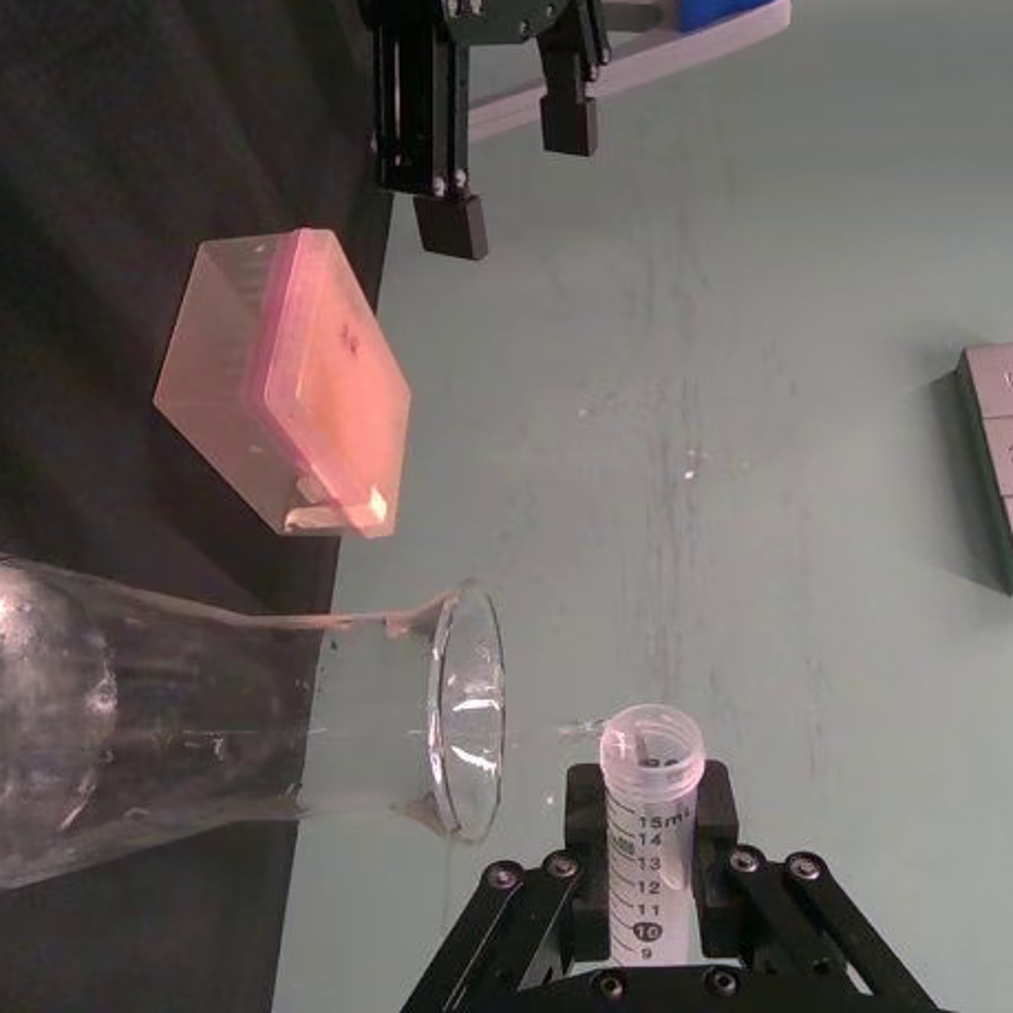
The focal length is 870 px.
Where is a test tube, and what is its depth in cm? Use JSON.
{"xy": [652, 747], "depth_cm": 14.8}
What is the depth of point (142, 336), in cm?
30.4
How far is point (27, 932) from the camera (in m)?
0.247
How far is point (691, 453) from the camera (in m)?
0.873
